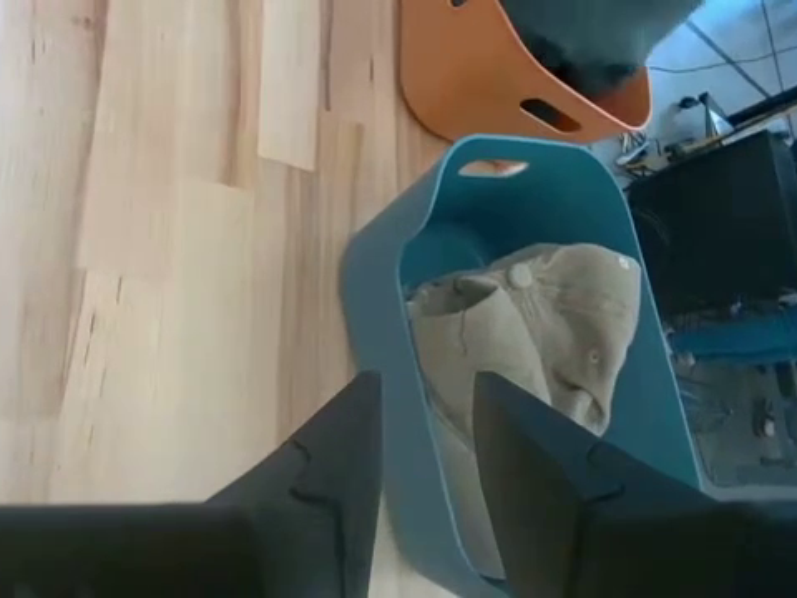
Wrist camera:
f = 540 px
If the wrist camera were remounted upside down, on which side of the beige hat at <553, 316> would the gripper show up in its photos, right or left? right
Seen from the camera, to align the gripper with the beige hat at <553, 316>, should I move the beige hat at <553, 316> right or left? left
